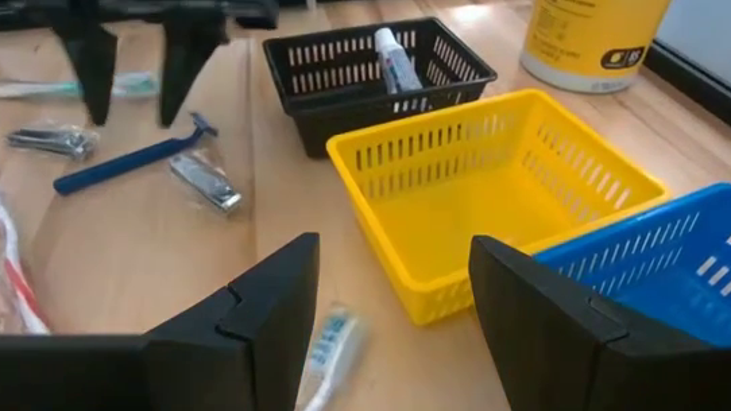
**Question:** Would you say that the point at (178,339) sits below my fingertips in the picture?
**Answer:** yes

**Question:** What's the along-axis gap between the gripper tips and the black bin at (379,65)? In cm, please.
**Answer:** around 27.5 cm

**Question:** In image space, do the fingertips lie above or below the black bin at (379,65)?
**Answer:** below

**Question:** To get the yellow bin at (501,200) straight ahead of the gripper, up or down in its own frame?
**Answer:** down

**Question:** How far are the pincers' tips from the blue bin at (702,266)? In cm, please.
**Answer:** around 22.3 cm

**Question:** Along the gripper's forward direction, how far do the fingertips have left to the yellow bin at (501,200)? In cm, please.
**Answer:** around 17.4 cm

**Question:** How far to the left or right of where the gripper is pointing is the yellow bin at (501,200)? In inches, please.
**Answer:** right by 3.2 in

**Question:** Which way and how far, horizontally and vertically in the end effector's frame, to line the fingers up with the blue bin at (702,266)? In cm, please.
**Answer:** right by 17.7 cm / down by 7.5 cm

